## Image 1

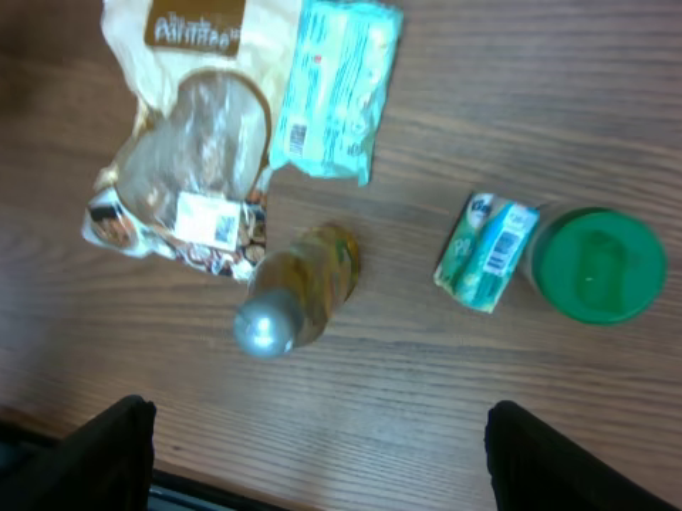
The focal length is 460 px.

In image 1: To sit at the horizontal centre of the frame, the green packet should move left.
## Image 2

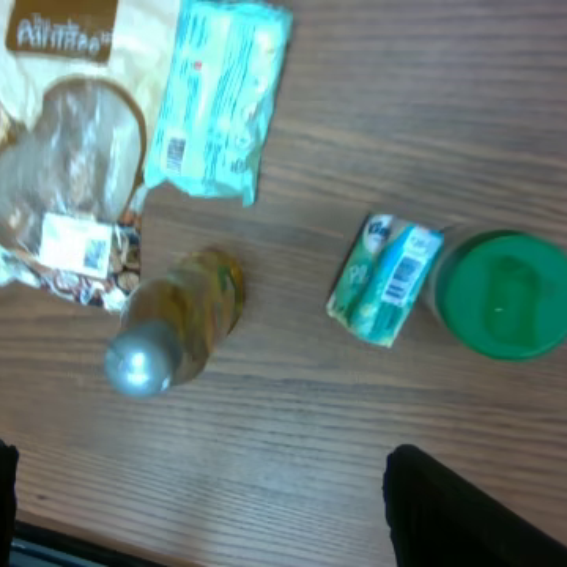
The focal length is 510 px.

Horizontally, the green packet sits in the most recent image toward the right.
